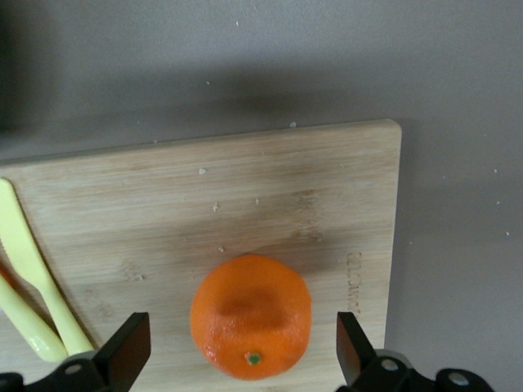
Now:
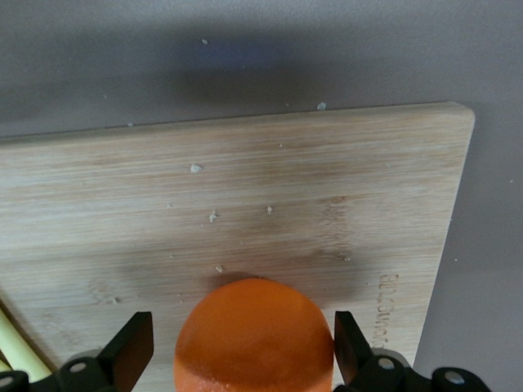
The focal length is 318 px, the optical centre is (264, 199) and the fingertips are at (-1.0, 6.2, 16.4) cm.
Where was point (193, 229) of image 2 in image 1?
[201, 218]
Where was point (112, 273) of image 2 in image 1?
[140, 255]
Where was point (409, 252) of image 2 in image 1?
[367, 234]
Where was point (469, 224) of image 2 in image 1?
[416, 212]
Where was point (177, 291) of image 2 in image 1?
[189, 269]
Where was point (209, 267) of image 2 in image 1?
[214, 248]
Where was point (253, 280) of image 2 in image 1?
[248, 257]
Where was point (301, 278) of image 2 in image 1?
[284, 256]
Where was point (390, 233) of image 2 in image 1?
[350, 219]
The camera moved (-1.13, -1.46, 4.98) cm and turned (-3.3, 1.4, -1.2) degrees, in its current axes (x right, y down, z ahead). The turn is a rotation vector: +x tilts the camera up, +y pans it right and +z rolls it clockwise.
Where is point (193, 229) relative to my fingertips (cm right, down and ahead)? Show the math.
Match in image 1: (201, 218)
Lens distortion: small
Without the rotation = (201, 218) rotated by (3.3, -1.4, 1.2) degrees = (193, 198)
Parallax in y = 198 - 229 = -31 px
Pixels from centre = 198 - 199 = -1 px
Depth = (focal length * move down - pixels from centre * move ahead) / parallax = (318 * (-1.46) - (-1) * 4.98) / (-31) = (-464.28 - (-4.98)) / (-31) = -459.3 / (-31) = 14.8 cm
Right of the camera = (x - centre x) * depth / focal length = (193 - 264) * 14.8 / 318 = -3.3 cm
Down from the camera = (y - centre y) * depth / focal length = (229 - 199) * 14.8 / 318 = 1.4 cm
Offset = (right, down, depth) - fingertips = (-3.3, 1.4, 14.8) - (-1.0, 6.2, 16.4) = (-2.3, -4.8, -1.6) cm
Is that point where the fingertips would close? no
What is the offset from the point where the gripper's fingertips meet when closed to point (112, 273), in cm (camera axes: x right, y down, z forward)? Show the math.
Match in image 1: (140, 255)
Lens distortion: small
Without the rotation = (140, 255) rotated by (3.3, -1.4, 1.2) degrees = (131, 234)
Parallax in y = 234 - 273 = -39 px
Pixels from centre = 234 - 199 = 35 px
Depth = (focal length * move down - pixels from centre * move ahead) / parallax = (318 * (-1.46) - 35 * 4.98) / (-39) = (-464.28 - 174.3) / (-39) = -638.58 / (-39) = 16.4 cm
Right of the camera = (x - centre x) * depth / focal length = (112 - 264) * 16.4 / 318 = -7.8 cm
Down from the camera = (y - centre y) * depth / focal length = (273 - 199) * 16.4 / 318 = 3.8 cm
Offset = (right, down, depth) - fingertips = (-7.8, 3.8, 16.4) - (-1.0, 6.2, 16.4) = (-6.8, -2.4, 0.0) cm
Is that point where the fingertips would close? no
